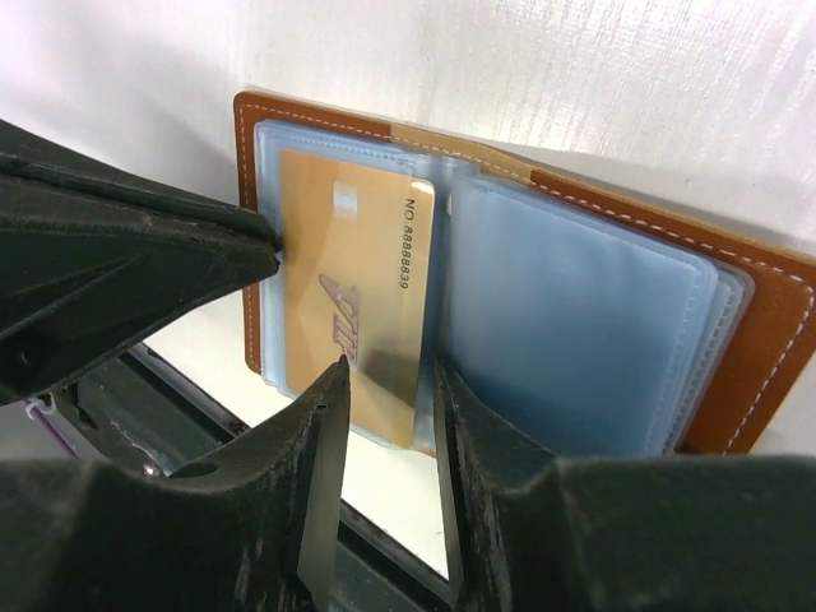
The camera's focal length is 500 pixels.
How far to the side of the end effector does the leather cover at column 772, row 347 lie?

right: 7.5cm

